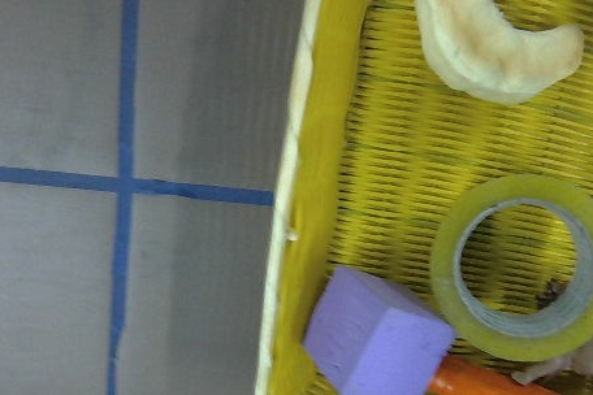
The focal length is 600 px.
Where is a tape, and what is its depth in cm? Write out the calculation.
Location: (546, 334)
Endpoints: (527, 176), (527, 360)
Apparent span = 360 − 176 = 184 px
Real span ≈ 11.0 cm
Distance from the camera = focal length × real span / apparent span = 600 × 11.0 / 184 = 35.9 cm
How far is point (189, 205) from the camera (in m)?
0.40
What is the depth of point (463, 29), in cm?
34.2
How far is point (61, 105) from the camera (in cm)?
37.9
